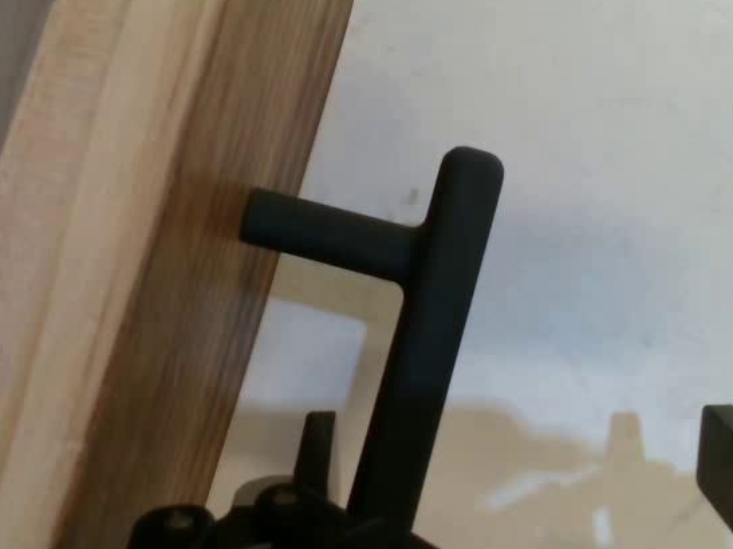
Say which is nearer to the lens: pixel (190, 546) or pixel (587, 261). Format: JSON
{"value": "pixel (190, 546)"}
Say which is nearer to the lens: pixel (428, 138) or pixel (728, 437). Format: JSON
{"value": "pixel (728, 437)"}
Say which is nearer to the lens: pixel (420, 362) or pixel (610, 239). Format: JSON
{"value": "pixel (420, 362)"}
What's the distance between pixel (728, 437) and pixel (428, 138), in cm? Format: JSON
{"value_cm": 13.8}
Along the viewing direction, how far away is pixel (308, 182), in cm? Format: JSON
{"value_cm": 26.1}
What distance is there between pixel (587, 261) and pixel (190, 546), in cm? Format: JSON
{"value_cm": 16.8}
